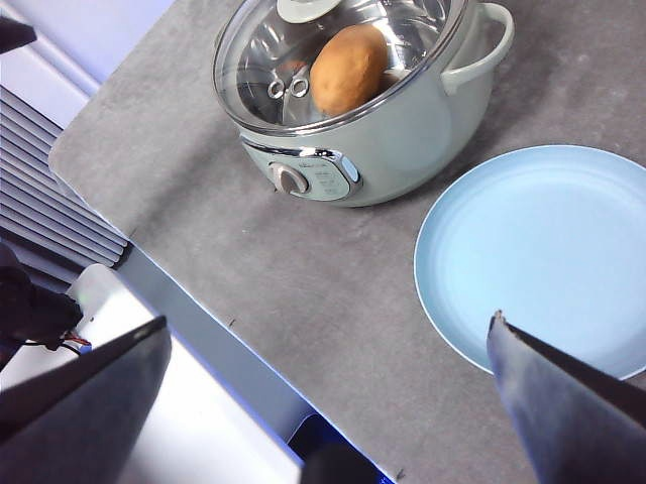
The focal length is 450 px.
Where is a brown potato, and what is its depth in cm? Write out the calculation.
Location: (346, 71)
Edge pixels: (317, 58), (379, 80)
Size in the image = √((379 − 317)² + (80 − 58)²) = 66 px
True size ≈ 6.2 cm
Depth = focal length × true size / size in the image = 450 × 6.2 / 66 = 42.3 cm
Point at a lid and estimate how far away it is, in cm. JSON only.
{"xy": [265, 52], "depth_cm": 46.5}
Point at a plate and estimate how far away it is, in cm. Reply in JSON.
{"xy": [535, 236], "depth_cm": 37.8}
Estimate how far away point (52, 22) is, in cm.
122.2
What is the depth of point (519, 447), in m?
0.326
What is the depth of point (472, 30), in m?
0.347
